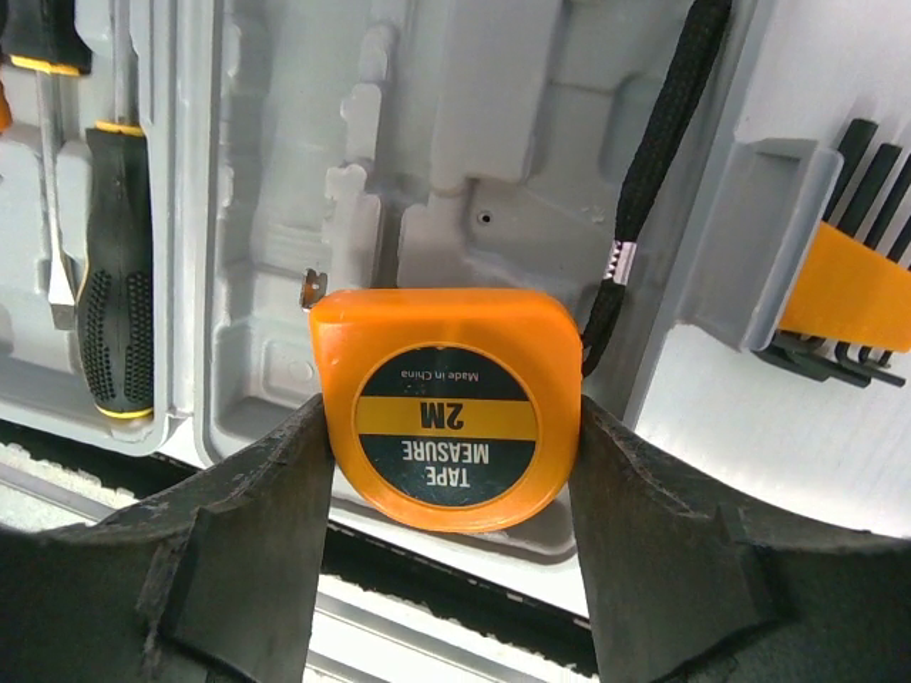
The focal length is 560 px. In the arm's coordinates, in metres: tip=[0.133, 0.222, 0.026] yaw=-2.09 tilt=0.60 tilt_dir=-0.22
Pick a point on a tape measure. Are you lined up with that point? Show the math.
Tape measure: at (453, 384)
Spot straight below the gripper: (453, 403)
Offset right in the image ≈ 0.006 m
Offset up in the image ≈ 0.017 m
Image right, in the arm's axes = (cos(yaw), sin(yaw)) = (cos(-2.09), sin(-2.09)) = (-0.496, -0.868)
Image up, in the arm's axes = (-sin(yaw), cos(yaw)) = (0.868, -0.496)
Move = offset right × image right + offset up × image up = 0.006 × (-0.496, -0.868) + 0.017 × (0.868, -0.496) = (0.012, -0.014) m
Goal = tip + move = (0.133, 0.222) + (0.012, -0.014) = (0.145, 0.208) m
Distance to move = √(0.012² + (-0.014)²) = 0.018 m
Lined up (within 0.02 m)? 0.018 < 0.02, so yes
